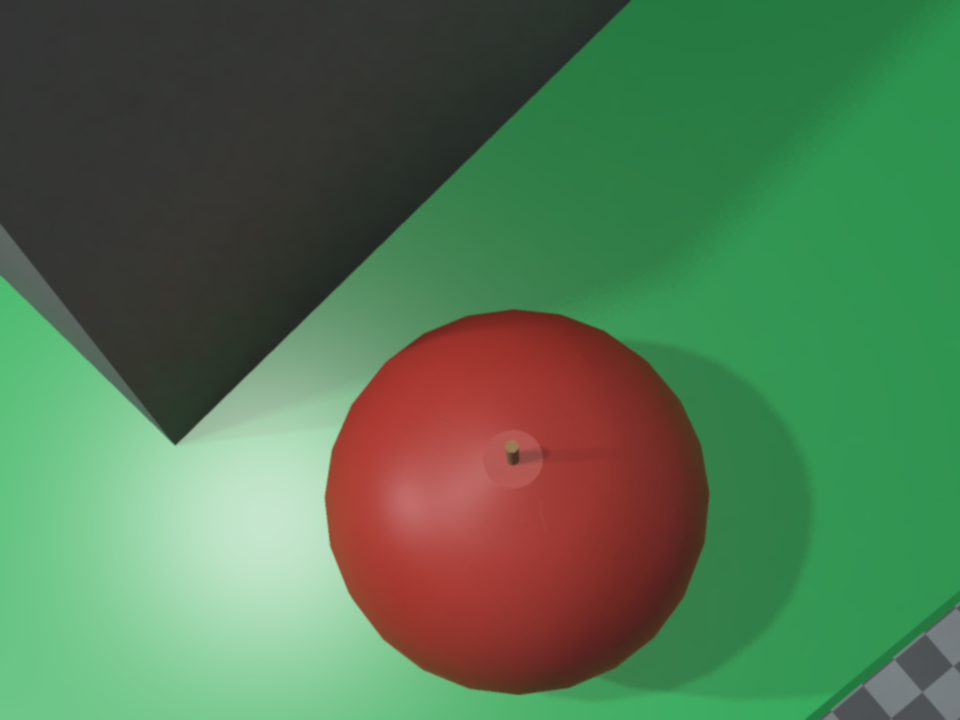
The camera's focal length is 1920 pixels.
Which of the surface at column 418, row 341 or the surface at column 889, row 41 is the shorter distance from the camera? surface at column 418, row 341
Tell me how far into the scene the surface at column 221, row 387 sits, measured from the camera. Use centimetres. 44.4
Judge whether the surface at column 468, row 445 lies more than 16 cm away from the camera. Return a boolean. True
